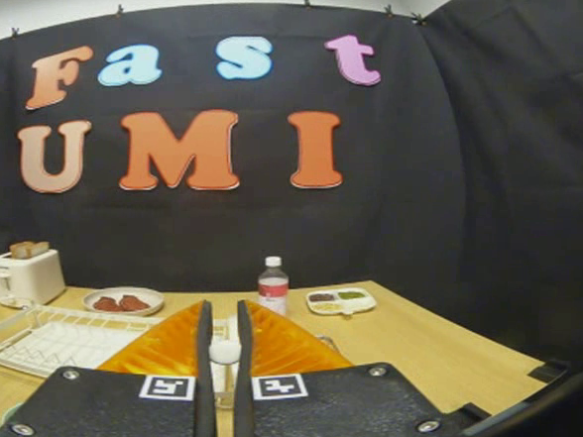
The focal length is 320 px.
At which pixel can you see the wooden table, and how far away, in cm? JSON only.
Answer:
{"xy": [424, 357], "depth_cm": 46.5}

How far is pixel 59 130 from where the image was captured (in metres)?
0.781

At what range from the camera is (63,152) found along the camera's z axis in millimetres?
792

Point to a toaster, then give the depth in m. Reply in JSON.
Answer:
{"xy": [26, 274], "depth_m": 0.541}

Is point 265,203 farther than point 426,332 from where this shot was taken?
Yes

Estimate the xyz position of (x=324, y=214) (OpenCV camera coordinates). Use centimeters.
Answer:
(9.8, -1.2, 94.7)

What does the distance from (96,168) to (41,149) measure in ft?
0.749

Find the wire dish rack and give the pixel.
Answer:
(38,337)

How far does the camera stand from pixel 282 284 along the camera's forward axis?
0.644 m

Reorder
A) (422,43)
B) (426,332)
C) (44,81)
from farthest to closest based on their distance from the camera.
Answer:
(422,43)
(44,81)
(426,332)

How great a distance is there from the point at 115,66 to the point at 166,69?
175 millimetres

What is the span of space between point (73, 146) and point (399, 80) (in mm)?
1100

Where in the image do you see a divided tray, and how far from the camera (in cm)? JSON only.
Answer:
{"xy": [340, 300], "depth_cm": 75.8}

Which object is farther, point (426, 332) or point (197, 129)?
point (197, 129)

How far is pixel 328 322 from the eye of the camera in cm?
65.0

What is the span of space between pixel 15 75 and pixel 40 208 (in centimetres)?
59.1

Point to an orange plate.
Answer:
[167, 347]

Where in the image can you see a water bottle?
(273,285)

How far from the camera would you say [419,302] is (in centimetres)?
101.1

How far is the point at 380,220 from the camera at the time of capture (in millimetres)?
996

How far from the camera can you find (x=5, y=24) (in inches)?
33.35

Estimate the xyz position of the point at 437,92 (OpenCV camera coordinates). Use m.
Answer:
(0.538, -0.470, 0.973)

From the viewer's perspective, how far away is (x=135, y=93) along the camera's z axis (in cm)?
82.7
